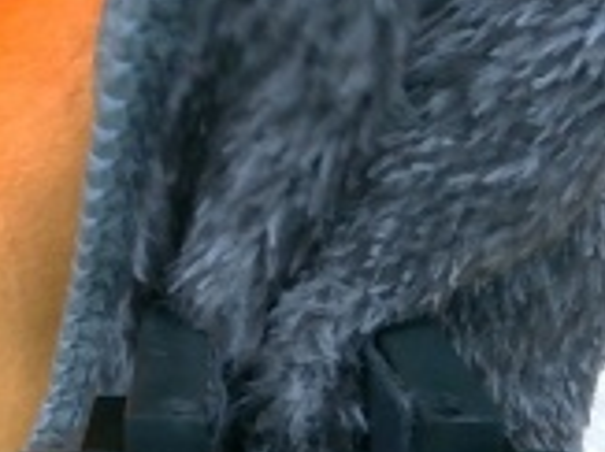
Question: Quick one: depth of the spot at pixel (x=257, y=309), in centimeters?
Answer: ~8.7 centimeters

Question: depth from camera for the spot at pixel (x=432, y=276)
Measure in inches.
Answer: ~3.5 inches

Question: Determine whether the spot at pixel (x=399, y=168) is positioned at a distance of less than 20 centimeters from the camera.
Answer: yep

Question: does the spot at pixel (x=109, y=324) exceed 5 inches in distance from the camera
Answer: nope

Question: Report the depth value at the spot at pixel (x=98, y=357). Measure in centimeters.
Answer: ~8.9 centimeters

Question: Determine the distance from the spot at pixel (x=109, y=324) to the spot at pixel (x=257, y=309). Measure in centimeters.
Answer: ~1.7 centimeters

